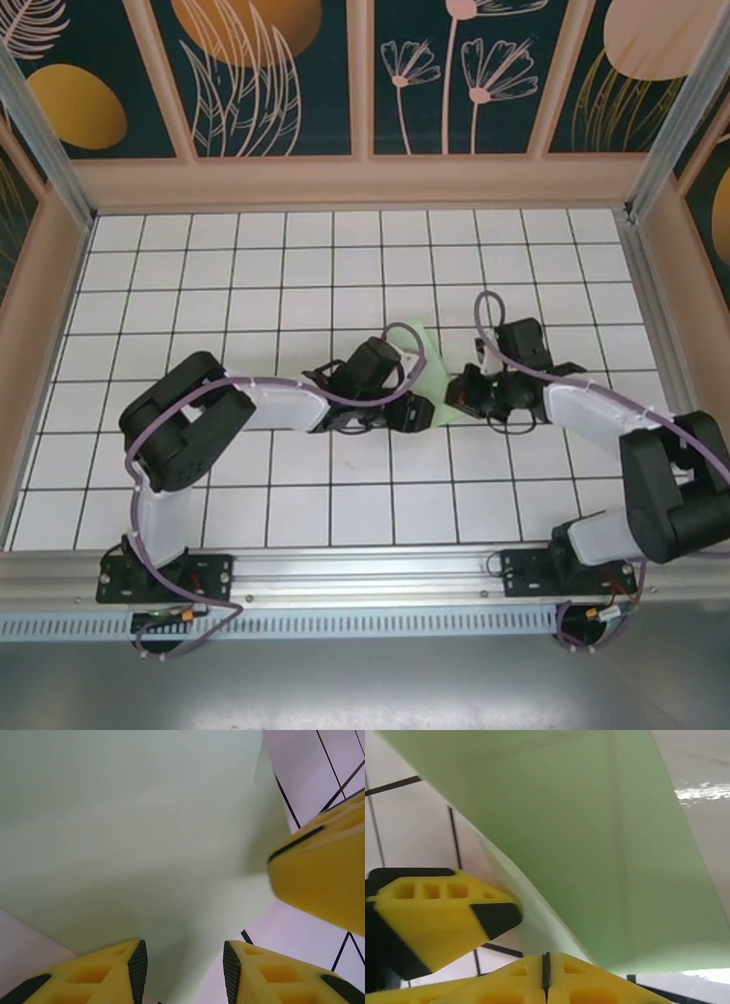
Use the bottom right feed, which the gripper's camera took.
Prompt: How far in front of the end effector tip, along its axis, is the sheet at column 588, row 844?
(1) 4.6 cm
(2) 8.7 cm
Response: (1) 4.6 cm

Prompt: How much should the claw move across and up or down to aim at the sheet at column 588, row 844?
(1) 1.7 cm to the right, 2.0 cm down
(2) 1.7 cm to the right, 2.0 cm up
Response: (2) 1.7 cm to the right, 2.0 cm up

